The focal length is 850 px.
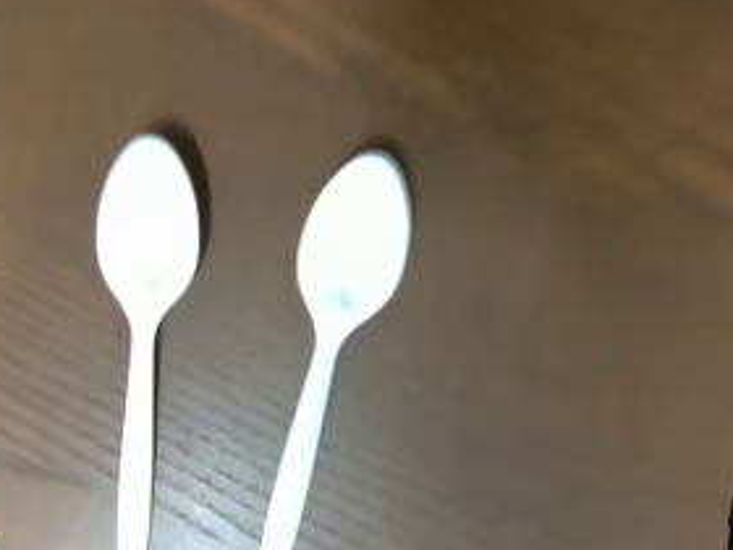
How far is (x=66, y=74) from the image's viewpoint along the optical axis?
0.312m

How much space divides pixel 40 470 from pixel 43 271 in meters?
0.074

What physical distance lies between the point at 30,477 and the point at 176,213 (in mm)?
114

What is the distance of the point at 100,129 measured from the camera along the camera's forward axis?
0.313m

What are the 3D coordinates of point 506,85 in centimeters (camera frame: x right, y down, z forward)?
(5.1, -7.0, 31.3)

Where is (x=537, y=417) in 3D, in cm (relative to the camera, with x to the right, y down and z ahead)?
(6.2, 5.2, 31.6)

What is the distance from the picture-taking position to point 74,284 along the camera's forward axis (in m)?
0.315

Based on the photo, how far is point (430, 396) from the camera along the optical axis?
0.316 meters

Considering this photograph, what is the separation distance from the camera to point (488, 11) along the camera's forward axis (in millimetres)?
312

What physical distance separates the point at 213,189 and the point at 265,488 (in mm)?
112

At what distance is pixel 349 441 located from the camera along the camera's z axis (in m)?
0.317

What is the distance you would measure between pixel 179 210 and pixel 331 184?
56 millimetres

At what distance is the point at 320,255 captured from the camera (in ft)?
1.009

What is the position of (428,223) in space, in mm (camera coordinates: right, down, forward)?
(22, -19, 314)

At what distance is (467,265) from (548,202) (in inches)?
1.49

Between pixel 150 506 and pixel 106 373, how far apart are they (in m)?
0.052

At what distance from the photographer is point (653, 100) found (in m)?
0.313

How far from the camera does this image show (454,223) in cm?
31.4
